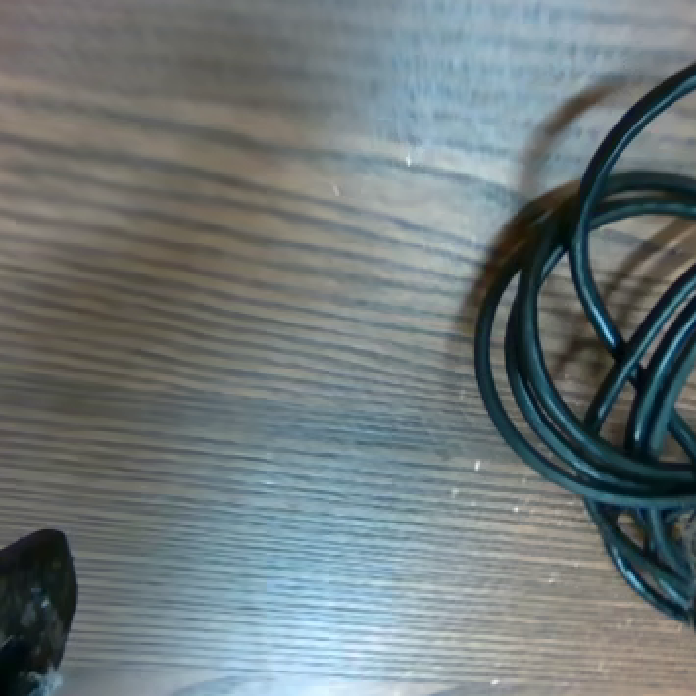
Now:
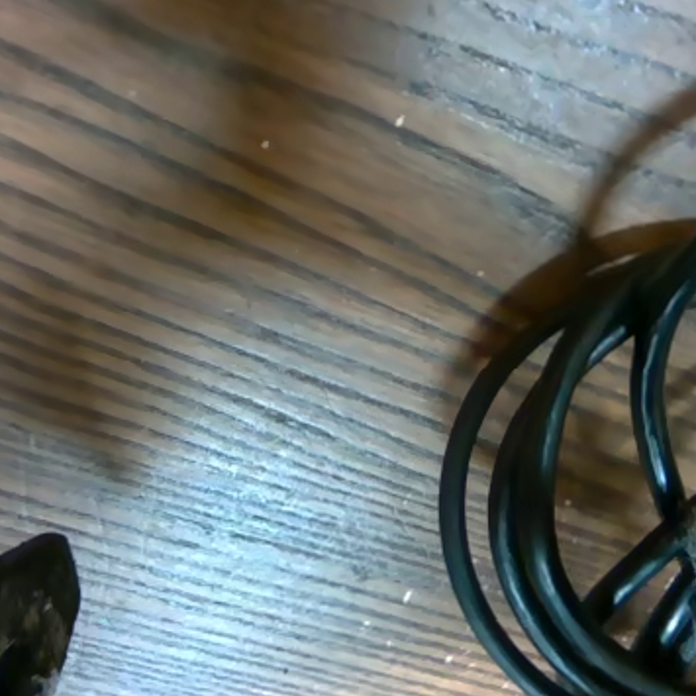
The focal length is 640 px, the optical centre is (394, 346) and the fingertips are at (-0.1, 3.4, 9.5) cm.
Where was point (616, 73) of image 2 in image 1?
[523, 107]
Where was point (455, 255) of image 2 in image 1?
[457, 231]
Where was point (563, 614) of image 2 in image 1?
[571, 429]
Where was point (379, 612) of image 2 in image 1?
[461, 482]
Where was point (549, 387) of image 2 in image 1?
[523, 292]
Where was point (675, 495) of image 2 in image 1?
[619, 343]
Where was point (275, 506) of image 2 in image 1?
[379, 416]
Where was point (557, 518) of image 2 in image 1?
[563, 387]
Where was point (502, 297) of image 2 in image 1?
[487, 249]
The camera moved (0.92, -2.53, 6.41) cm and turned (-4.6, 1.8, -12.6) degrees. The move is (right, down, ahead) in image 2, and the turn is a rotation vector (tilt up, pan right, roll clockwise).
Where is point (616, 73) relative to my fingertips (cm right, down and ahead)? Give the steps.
Match in image 1: (523, 107)
Lens distortion: small
With the camera's turn undone = (523, 107) rotated by (4.6, -1.8, 12.6) degrees = (562, 82)
Disparity in x = 562 − 616 = -54 px
Pixels from centre = 562 − 394 = 168 px
Depth = (focal length × move right − pixels from centre × move ahead) / disparity = (640 × 0.92 − 168 × 6.41) / (-54) = (588.8 − 1076.88) / (-54) = -488.08 / (-54) = 9.0 cm
Right of the camera = (x − centre x) × depth / focal length = (616 − 394) × 9.0 / 640 = 3.1 cm
Down from the camera = (y − centre y) × depth / focal length = (73 − 346) × 9.0 / 640 = -3.8 cm
From the fingertips = (right, down, depth) − fingertips = (3.1, -3.8, 9.0) − (-0.1, 3.4, 9.5) = (3.2, -7.2, -0.5) cm
Between the fingers? no
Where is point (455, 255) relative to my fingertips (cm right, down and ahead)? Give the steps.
Match in image 1: (457, 231)
Lens distortion: small
With the camera's turn undone = (457, 231) rotated by (4.6, -1.8, 12.6) degrees = (467, 193)
Disparity in y = 193 − 255 = -62 px
Pixels from centre = 193 − 346 = -153 px
Depth = (focal length × move down − pixels from centre × move ahead) / disparity = (640 × (-2.53) − (-153) × 6.41) / (-62) = (-1619.2 − (-980.73)) / (-62) = -638.47 / (-62) = 10.3 cm
Right of the camera = (x − centre x) × depth / focal length = (455 − 394) × 10.3 / 640 = 1.0 cm
Down from the camera = (y − centre y) × depth / focal length = (255 − 346) × 10.3 / 640 = -1.5 cm
From the fingertips = (right, down, depth) − fingertips = (1.0, -1.5, 10.3) − (-0.1, 3.4, 9.5) = (1.1, -4.9, 0.8) cm
Between the fingers? no
